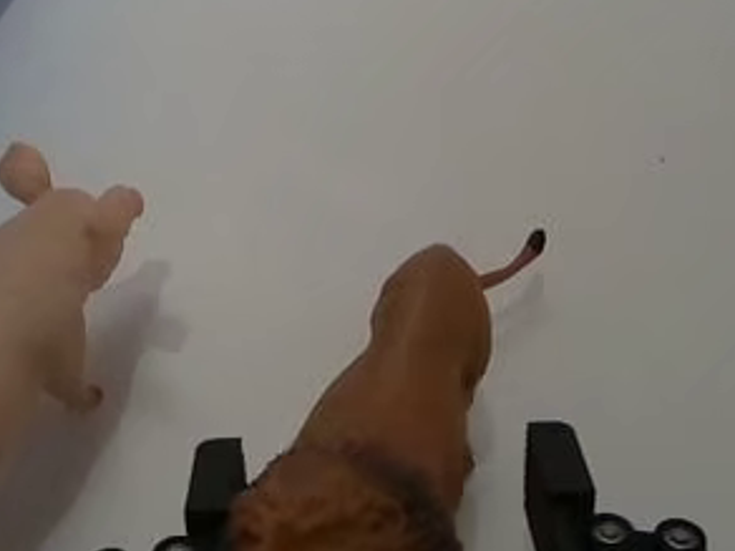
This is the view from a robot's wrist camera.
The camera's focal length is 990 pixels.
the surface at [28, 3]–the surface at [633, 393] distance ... 20.2 cm
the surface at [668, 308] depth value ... 23.6 cm
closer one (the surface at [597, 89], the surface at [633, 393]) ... the surface at [633, 393]
